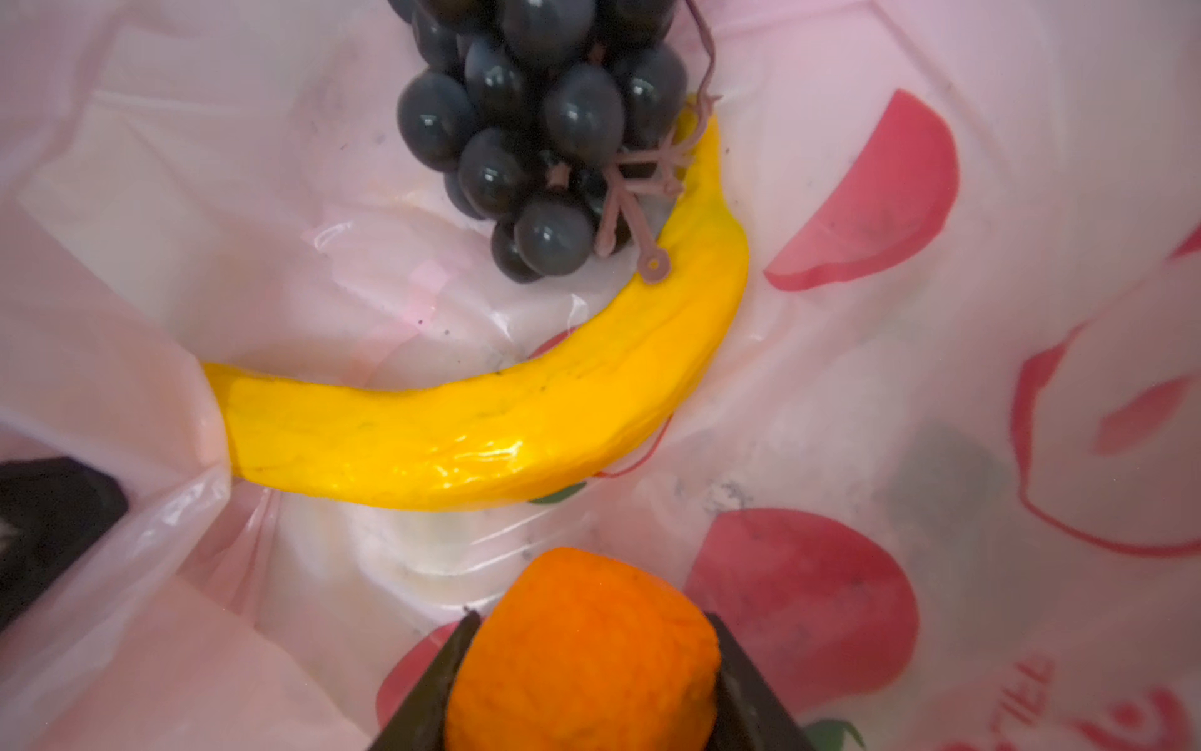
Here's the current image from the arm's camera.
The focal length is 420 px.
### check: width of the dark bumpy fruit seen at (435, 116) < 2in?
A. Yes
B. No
A

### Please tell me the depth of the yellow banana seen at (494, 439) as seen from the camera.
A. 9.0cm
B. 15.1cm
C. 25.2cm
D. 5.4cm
A

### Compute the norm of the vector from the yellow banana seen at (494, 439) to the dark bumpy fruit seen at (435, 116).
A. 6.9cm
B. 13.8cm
A

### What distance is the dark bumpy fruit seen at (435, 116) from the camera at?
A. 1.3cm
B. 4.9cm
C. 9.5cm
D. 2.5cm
C

